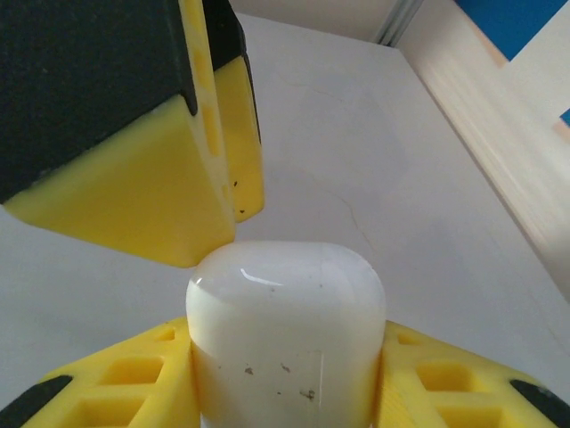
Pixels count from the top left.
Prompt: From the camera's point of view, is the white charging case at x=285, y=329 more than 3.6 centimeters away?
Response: Yep.

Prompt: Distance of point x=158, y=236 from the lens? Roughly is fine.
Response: The camera is 8 centimeters from point x=158, y=236.

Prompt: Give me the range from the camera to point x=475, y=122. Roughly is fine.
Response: The depth is 61 centimeters.

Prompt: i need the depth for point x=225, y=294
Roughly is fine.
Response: 7 centimeters from the camera.

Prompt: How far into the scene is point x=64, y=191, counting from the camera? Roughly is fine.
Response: Point x=64, y=191 sits about 6 centimeters away.

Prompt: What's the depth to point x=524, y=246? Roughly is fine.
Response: Its depth is about 50 centimeters.

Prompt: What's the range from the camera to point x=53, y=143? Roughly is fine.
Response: Somewhere near 6 centimeters.

